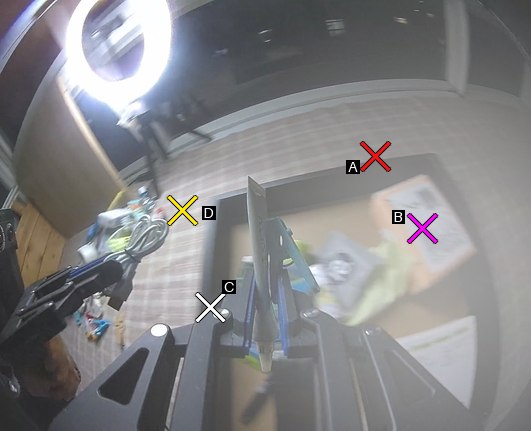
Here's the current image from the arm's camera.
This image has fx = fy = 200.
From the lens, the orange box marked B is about 0.158 meters away.
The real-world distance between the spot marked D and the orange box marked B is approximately 0.365 meters.
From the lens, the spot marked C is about 0.199 meters away.
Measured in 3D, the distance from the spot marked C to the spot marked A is 0.315 meters.
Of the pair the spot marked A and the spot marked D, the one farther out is the spot marked D.
